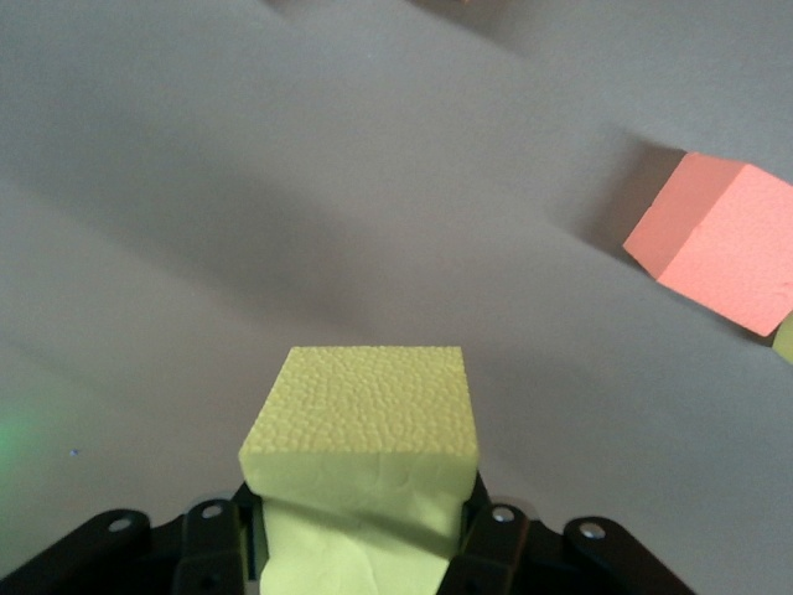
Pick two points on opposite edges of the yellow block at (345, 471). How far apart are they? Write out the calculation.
Physical size ≈ 5.8 cm
Edge pixels: (243, 471), (475, 471)
Size in pixels = 475 - 243 = 232 px
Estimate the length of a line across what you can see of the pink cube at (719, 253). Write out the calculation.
Physical size ≈ 5.9 cm
Edge pixels: (696, 300), (762, 171)
Size in pixels = √((762 - 696)² + (300 - 171)²) = 145 px
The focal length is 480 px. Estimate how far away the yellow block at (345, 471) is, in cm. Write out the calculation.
Depth = focal length × physical size / size in pixels = 480 × 5.8 / 232 = 12.0 cm
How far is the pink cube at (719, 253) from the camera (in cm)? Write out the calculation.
Depth = focal length × physical size / size in pixels = 480 × 5.9 / 145 = 19.5 cm
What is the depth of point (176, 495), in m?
0.395
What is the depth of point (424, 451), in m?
0.116
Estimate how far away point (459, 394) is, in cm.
14.2
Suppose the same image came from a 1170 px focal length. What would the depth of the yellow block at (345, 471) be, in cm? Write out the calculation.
Depth = focal length × physical size / size in pixels = 1170 × 5.8 / 232 = 29.2 cm
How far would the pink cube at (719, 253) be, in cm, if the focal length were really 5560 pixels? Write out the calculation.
Depth = focal length × physical size / size in pixels = 5560 × 5.9 / 145 = 226.2 cm
